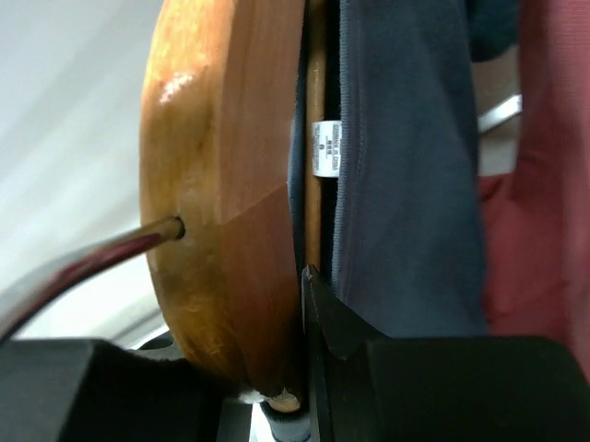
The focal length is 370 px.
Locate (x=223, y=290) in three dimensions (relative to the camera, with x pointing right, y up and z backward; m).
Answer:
(-0.014, -0.013, -0.072)

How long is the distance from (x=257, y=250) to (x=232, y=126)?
0.03m

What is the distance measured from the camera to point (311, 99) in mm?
148

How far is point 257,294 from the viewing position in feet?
0.27

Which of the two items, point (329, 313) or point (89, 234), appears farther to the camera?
point (89, 234)

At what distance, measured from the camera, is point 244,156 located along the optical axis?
78 mm

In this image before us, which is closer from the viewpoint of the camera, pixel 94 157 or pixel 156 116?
pixel 156 116

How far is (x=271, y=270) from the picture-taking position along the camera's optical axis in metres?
0.09

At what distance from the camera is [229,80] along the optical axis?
7.0 centimetres

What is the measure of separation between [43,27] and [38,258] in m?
0.31

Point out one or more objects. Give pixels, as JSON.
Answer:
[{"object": "hanger", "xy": [221, 184]}]

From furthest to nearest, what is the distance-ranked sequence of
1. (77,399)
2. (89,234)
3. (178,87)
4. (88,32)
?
1. (89,234)
2. (88,32)
3. (178,87)
4. (77,399)

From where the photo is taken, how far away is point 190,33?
0.07 meters

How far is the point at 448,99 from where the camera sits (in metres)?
0.23

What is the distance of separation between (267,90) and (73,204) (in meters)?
0.38

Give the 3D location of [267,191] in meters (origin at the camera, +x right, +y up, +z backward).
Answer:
(-0.007, 0.008, -0.091)

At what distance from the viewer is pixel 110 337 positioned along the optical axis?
0.76m

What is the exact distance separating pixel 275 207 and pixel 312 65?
79mm
